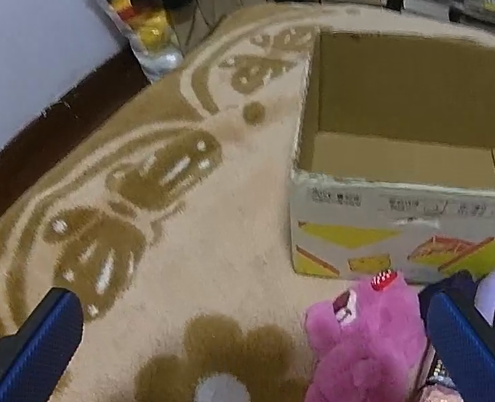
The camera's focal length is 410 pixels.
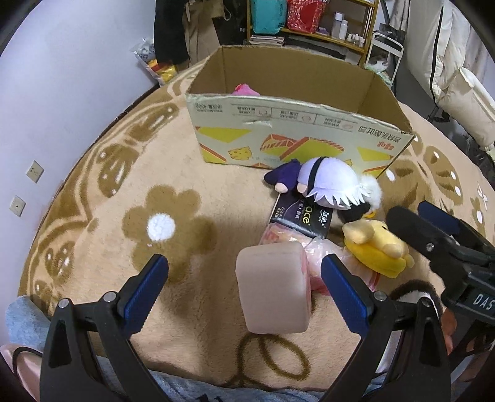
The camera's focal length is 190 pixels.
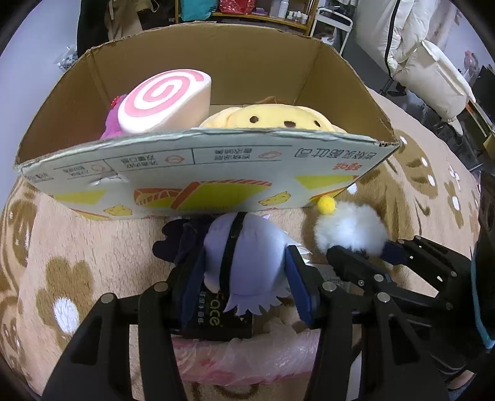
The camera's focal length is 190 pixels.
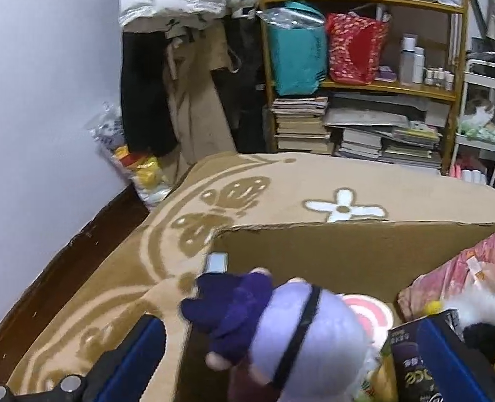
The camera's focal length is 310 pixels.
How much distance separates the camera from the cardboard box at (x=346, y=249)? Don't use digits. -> nine inches
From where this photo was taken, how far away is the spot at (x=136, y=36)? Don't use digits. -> thirty-four inches
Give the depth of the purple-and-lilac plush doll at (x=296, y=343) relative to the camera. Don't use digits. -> five inches
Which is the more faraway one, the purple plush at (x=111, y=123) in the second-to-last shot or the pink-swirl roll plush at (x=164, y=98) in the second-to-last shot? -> the purple plush
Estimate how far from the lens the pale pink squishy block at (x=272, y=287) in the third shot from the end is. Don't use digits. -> five inches
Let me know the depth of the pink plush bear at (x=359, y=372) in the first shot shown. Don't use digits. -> eight inches
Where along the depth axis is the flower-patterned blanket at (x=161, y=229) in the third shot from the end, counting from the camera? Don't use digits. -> eight inches
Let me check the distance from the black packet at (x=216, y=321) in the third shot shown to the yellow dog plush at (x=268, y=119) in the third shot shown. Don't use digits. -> six inches
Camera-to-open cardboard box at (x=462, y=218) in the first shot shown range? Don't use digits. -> eight inches
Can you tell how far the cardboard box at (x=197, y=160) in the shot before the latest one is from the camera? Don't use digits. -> three inches
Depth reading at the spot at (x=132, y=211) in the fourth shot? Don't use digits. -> fifty-one inches
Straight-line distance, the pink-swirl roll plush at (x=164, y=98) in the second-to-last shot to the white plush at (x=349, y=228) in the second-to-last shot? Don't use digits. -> six inches
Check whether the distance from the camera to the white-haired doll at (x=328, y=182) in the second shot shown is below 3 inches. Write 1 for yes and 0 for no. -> 0
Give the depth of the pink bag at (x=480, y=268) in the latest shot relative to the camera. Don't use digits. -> seven inches
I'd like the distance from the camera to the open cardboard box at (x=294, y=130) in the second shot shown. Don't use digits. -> seven inches
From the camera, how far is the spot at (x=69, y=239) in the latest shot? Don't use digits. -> forty-one inches
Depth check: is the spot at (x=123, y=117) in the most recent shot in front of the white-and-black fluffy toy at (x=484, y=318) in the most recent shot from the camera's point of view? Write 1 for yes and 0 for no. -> 0
